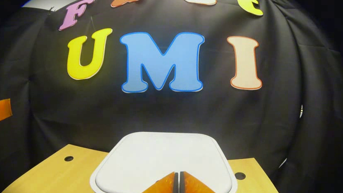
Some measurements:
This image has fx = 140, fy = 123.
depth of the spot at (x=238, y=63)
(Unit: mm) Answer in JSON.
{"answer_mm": 507}

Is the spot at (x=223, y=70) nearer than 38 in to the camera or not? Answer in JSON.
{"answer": true}

